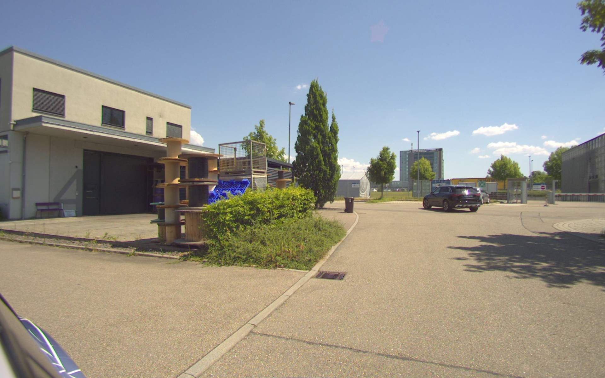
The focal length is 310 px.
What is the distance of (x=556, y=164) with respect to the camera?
68.6m

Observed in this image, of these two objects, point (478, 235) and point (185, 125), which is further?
point (185, 125)

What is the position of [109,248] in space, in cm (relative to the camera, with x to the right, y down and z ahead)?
(-507, 157, 847)

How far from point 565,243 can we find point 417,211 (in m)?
11.1

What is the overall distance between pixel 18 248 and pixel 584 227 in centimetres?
1725

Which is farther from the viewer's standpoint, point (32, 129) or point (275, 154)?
point (275, 154)

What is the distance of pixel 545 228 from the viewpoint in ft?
33.4

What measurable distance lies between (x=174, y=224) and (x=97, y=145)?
16.4 m

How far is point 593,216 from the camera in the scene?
1376 centimetres

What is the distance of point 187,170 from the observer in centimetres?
929

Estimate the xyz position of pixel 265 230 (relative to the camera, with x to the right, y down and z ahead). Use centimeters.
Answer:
(-74, 95, 726)

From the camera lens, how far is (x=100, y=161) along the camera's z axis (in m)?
21.3

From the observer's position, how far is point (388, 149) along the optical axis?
3600 centimetres

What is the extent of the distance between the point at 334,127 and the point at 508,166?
2669 inches

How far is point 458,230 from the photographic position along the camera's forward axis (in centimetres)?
1021

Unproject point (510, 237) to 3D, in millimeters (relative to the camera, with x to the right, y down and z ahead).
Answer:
(5835, 1326, 8601)

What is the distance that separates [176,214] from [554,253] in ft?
29.1

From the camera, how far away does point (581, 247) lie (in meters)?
7.11

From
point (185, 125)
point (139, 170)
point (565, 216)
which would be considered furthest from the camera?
point (185, 125)

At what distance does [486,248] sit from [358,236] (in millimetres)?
3349

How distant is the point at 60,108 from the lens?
1895 centimetres

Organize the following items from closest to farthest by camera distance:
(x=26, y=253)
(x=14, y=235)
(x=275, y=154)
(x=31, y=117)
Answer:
1. (x=26, y=253)
2. (x=14, y=235)
3. (x=31, y=117)
4. (x=275, y=154)

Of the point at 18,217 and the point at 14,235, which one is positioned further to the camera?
the point at 18,217
